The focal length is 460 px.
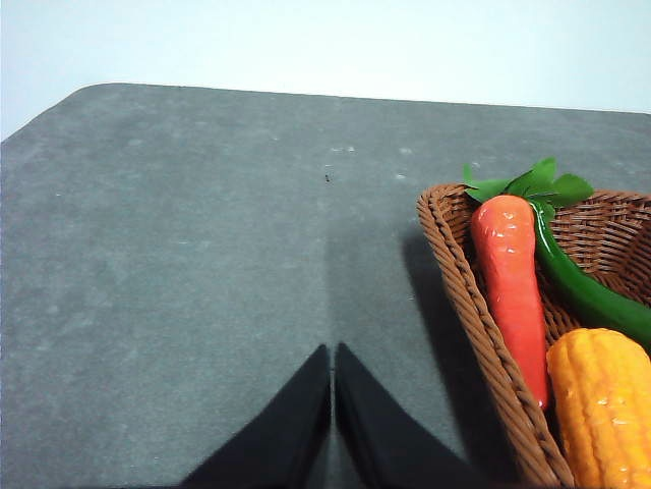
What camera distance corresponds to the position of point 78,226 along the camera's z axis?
37.4 centimetres

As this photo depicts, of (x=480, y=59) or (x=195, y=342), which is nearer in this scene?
(x=195, y=342)

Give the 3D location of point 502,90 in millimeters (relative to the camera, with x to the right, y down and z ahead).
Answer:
(260, -243, 735)

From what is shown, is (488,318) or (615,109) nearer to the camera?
(488,318)

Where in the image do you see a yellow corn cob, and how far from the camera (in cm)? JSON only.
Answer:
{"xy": [605, 398], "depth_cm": 19.7}

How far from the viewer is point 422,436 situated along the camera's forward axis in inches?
3.15

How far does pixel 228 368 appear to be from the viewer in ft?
0.872

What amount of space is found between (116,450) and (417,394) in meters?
0.155

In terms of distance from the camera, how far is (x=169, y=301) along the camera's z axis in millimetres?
309

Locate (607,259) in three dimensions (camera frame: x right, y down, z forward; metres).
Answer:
(0.206, 0.012, 0.356)

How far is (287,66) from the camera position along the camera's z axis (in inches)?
27.27

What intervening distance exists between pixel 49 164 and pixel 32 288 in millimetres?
205

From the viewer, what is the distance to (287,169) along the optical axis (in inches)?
19.39

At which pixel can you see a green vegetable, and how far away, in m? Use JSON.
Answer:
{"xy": [580, 290], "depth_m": 0.295}

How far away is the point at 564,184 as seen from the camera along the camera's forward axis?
1.070ft

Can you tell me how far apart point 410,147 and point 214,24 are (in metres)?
0.334

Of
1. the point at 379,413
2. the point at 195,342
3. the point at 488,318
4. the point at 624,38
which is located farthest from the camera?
the point at 624,38

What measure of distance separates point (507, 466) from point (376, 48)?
0.606 m

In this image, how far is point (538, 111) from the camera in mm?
740

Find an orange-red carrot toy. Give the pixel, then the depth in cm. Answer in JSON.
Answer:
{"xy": [509, 276], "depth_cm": 27.5}
